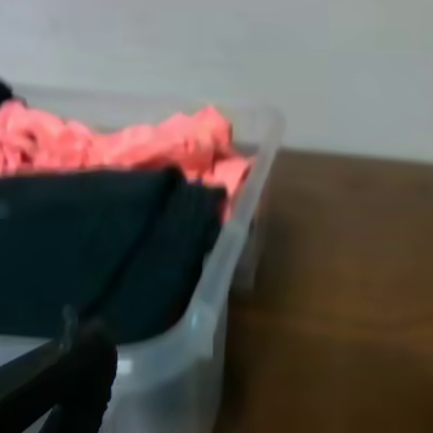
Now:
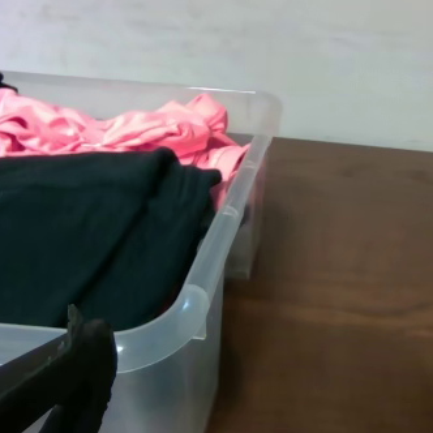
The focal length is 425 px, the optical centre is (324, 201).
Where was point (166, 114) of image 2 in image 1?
[172, 127]
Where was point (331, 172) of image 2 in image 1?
[334, 183]
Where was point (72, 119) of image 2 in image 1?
[80, 133]
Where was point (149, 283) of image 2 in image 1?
[156, 298]
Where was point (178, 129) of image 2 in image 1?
[184, 144]
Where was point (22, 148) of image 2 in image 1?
[32, 162]
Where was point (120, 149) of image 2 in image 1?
[128, 163]
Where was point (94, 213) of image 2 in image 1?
[103, 228]
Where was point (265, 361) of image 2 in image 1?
[268, 374]
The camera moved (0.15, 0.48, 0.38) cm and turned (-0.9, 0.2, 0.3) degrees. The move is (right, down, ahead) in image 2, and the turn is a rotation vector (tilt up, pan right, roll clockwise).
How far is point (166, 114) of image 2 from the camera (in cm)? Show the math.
Match in image 1: (172, 127)
Lens distortion: small
With the camera's turn undone = (172, 127) rotated by (0.9, -0.2, -0.3) degrees = (169, 121)
Shift in y = 121 - 114 = 7 px, too small to triangulate
Depth by eye ≈ 31.5 cm
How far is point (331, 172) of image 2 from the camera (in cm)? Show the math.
Match in image 1: (334, 183)
Lens distortion: small
With the camera's turn undone = (334, 183) rotated by (0.9, -0.2, -0.3) degrees = (332, 176)
Shift in y = 176 - 172 = 4 px, too small to triangulate
Depth by eye ≈ 54.3 cm
